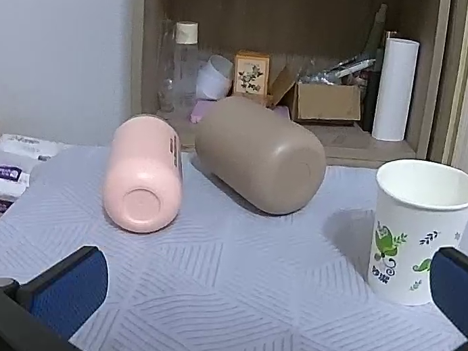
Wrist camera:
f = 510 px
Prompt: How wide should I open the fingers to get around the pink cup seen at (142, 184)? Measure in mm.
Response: About 55mm across.

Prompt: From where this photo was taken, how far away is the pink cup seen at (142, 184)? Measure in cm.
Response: Roughly 34.4cm from the viewpoint.

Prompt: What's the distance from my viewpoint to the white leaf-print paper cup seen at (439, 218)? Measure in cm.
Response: Its depth is about 27.7cm.

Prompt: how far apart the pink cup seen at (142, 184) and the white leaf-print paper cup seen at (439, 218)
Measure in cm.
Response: I'd say 19.8cm.

